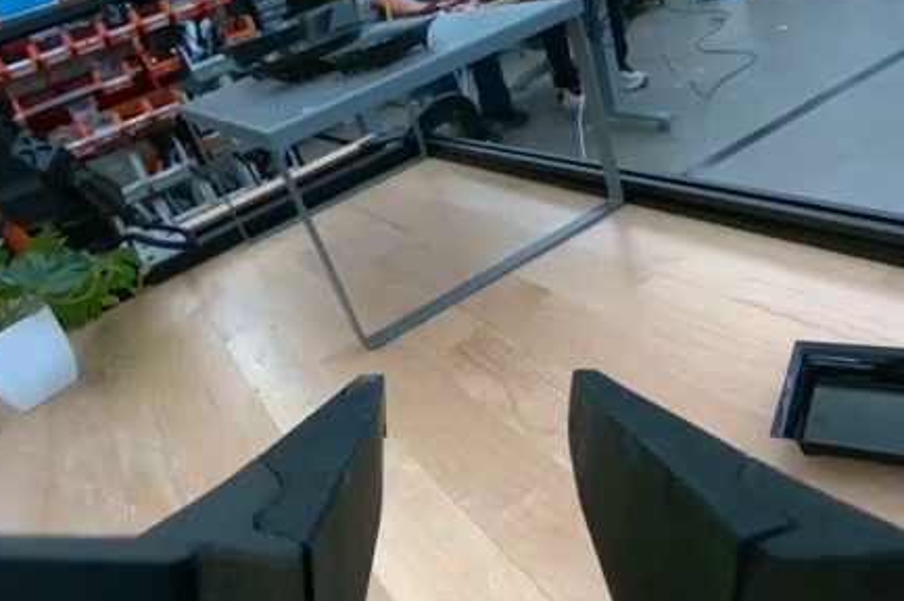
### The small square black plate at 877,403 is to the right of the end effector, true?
yes

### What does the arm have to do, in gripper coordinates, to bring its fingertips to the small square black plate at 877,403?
right 17.7 cm, down 8.3 cm, forward 13.7 cm

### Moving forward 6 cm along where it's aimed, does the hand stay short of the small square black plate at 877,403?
yes

